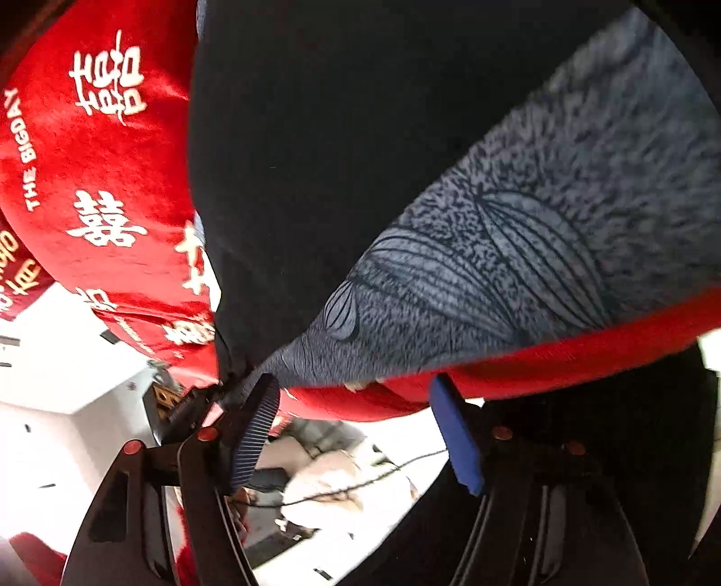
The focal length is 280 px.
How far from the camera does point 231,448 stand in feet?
0.22

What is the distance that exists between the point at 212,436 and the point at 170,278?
786 mm

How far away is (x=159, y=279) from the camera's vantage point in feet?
2.12

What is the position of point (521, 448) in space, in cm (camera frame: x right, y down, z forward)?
(4.8, 4.2, 6.1)

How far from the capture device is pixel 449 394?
9.4 centimetres

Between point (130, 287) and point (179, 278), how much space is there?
0.571ft

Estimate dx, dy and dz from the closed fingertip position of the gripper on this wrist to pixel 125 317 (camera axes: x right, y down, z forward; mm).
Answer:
(-867, 16, 625)

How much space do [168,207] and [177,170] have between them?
3.85 inches

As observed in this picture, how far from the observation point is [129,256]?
0.50 m

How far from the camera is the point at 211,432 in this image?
0.07m

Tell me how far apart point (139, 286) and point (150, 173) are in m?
0.44

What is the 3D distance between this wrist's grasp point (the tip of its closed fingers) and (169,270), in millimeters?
734

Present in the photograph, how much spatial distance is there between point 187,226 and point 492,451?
0.66 meters

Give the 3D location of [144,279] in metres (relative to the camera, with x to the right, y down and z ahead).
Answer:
(-0.612, -0.069, 0.613)

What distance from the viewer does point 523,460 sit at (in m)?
0.06

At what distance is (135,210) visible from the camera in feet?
1.31

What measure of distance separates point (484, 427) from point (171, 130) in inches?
20.32

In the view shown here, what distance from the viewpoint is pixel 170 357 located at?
3.919 ft

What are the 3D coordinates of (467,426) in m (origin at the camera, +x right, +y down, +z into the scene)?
(0.035, 0.039, 0.076)

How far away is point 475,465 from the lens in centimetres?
6.1
